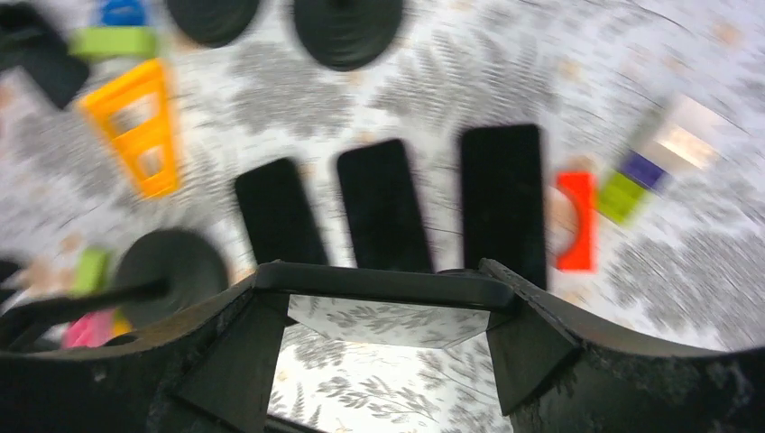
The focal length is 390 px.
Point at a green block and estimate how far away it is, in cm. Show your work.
Location: (99, 42)
Edge pixels: (112, 27), (114, 56)
Apparent size = √((114 - 112)² + (56 - 27)²) = 29 px
Physical size ≈ 2.8 cm
Distance from the camera = focal length × physical size / apparent size = 390 × 2.8 / 29 = 37.7 cm
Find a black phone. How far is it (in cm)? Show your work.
Location: (389, 239)
Edge pixels: (348, 221), (418, 204)
Apparent size = √((418 - 348)² + (221 - 204)²) = 72 px
Physical size ≈ 6.3 cm
Distance from the camera = focal length × physical size / apparent size = 390 × 6.3 / 72 = 34.1 cm
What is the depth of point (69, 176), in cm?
40.8
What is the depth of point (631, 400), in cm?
5.7
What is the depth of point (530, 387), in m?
0.095
